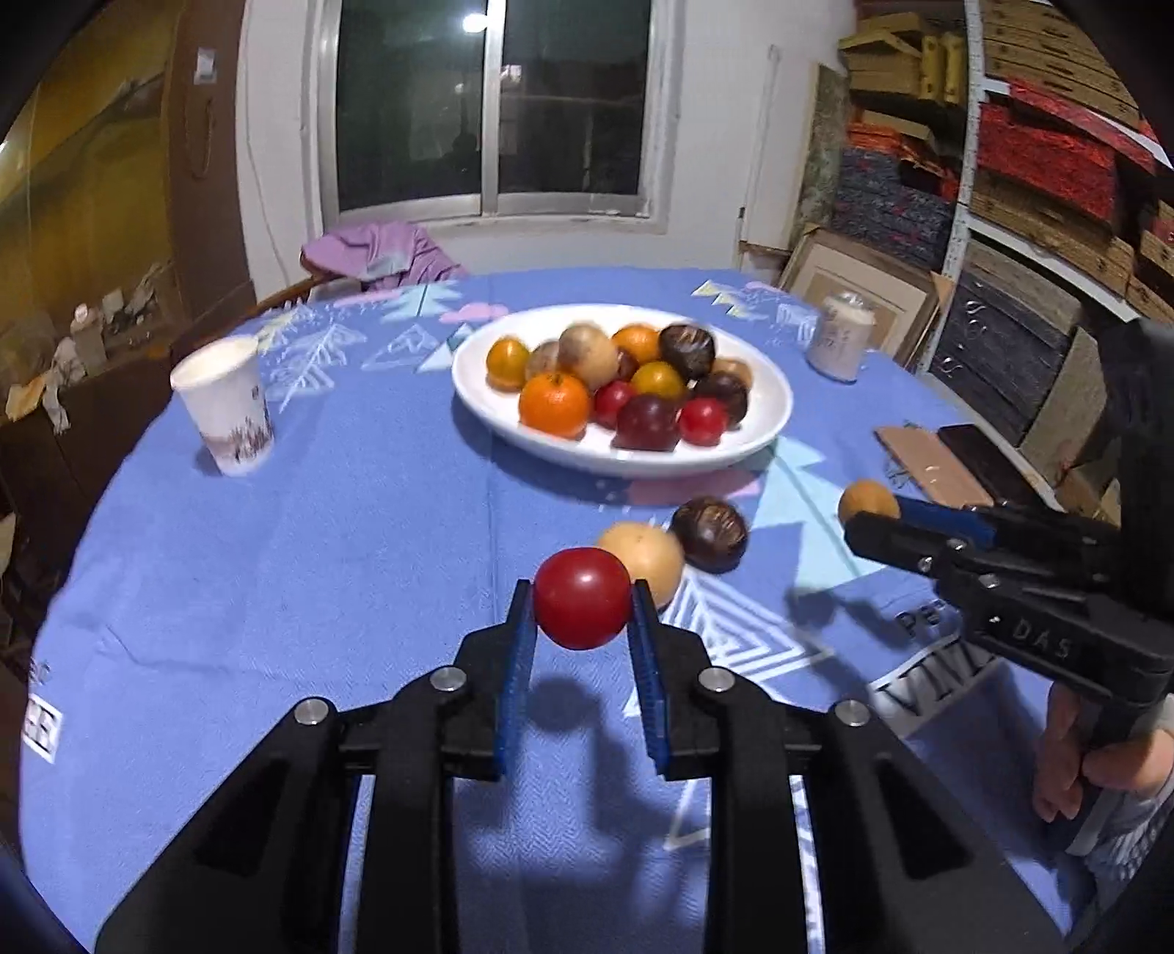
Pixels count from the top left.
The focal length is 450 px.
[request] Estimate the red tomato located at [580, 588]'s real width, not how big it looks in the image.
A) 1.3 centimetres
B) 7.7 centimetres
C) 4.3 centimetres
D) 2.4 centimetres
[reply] D
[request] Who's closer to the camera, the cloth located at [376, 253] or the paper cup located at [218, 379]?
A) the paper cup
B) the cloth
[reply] A
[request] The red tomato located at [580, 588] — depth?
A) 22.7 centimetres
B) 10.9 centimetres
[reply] B
